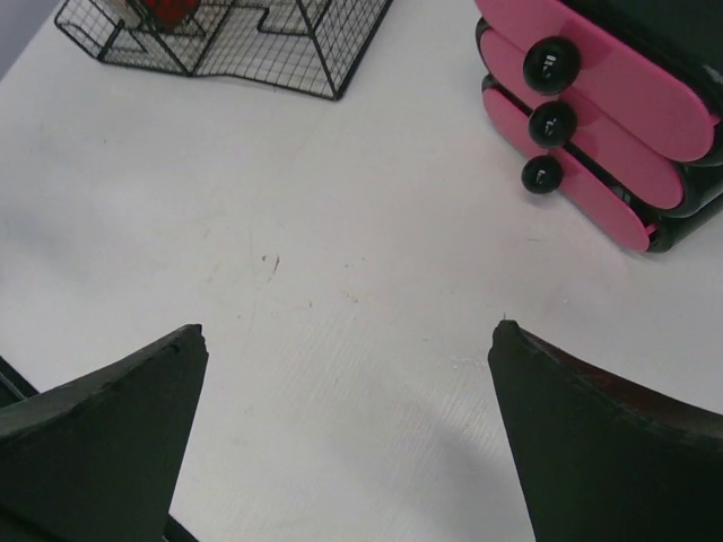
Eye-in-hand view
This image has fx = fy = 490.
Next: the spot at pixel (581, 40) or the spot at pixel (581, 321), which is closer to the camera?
spot at pixel (581, 40)
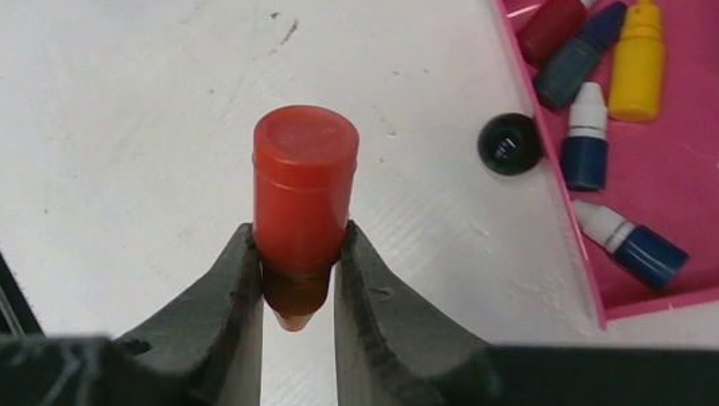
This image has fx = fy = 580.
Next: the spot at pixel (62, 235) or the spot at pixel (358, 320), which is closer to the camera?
spot at pixel (358, 320)
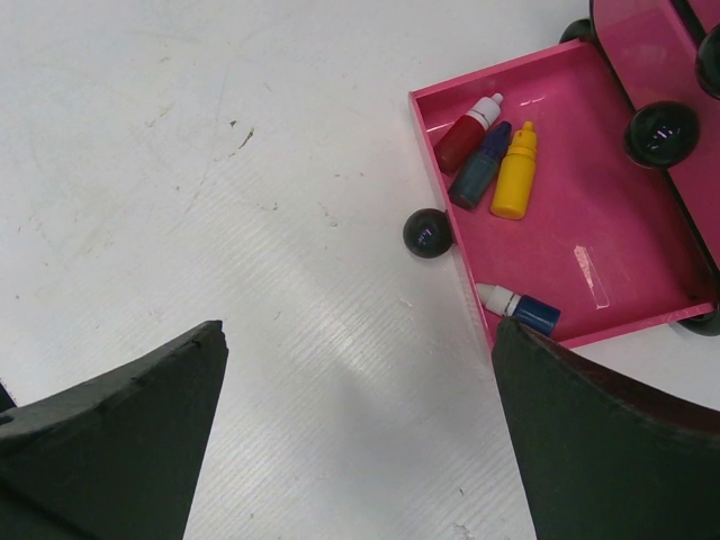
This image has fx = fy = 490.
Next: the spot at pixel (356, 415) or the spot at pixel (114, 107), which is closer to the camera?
spot at pixel (356, 415)
